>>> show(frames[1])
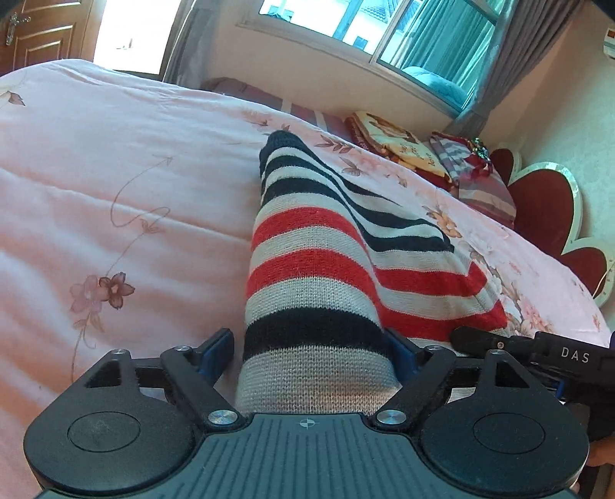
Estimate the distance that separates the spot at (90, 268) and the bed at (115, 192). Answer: 7.3 cm
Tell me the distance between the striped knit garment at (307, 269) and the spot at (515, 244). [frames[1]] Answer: 60.1 cm
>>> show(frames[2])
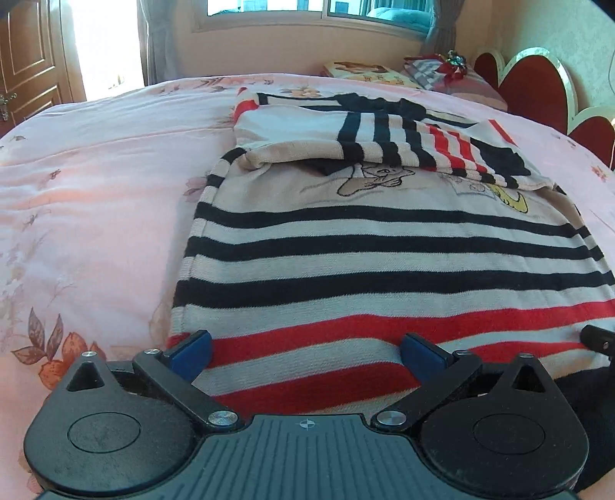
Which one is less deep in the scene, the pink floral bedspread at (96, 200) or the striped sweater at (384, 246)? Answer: the striped sweater
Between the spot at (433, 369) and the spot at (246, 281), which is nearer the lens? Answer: the spot at (433, 369)
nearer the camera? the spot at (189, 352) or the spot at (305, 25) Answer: the spot at (189, 352)
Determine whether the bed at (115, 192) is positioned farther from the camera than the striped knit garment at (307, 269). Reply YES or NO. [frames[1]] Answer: YES
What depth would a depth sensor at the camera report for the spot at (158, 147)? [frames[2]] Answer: 29.6 cm
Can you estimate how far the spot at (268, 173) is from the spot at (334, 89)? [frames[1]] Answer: 169.2 cm
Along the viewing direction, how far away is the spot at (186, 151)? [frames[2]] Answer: 28.7 cm
